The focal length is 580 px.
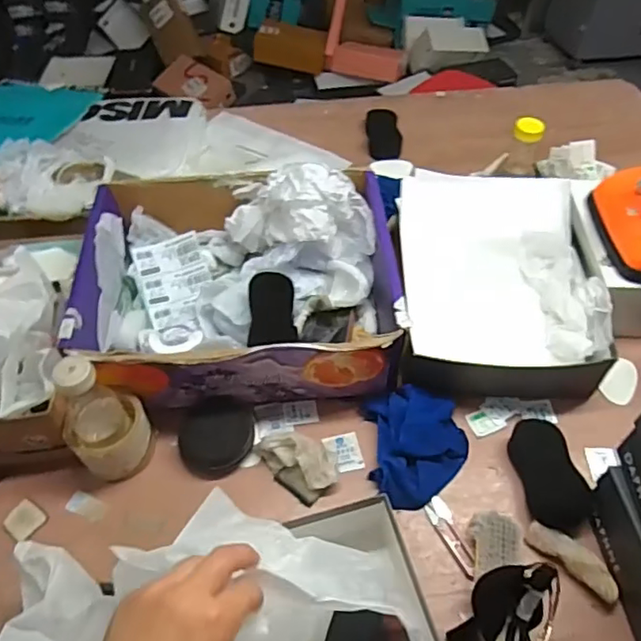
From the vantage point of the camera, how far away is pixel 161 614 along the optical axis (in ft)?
1.077

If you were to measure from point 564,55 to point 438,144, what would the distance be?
70.60 inches

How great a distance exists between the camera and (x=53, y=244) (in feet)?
2.781

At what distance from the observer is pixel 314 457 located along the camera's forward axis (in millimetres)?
697

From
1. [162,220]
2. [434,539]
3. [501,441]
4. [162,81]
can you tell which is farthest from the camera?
[162,81]

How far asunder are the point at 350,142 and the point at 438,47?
1445 mm

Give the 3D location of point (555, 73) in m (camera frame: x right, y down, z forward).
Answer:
(1.030, -1.082, 2.537)

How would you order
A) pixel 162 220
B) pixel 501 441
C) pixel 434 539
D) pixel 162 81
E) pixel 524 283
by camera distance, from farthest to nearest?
pixel 162 81, pixel 162 220, pixel 524 283, pixel 501 441, pixel 434 539

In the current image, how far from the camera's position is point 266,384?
735 mm

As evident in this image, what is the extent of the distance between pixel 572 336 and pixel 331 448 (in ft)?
1.112

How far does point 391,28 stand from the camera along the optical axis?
2.565 meters

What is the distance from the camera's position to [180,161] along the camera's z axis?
1064 millimetres

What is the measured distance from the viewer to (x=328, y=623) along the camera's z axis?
0.480 meters

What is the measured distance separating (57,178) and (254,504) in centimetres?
62.3

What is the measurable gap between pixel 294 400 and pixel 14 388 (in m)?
0.341

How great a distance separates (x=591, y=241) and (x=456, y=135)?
45.4cm

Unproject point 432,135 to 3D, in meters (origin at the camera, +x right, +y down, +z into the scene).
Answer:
(0.228, -0.377, 1.178)

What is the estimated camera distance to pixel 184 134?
3.650 feet

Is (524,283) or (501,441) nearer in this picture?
(501,441)

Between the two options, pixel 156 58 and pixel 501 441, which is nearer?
pixel 501 441

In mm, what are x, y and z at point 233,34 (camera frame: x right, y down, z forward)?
(-382, -1248, 2523)

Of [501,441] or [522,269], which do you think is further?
[522,269]

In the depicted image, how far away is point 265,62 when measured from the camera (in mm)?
2487
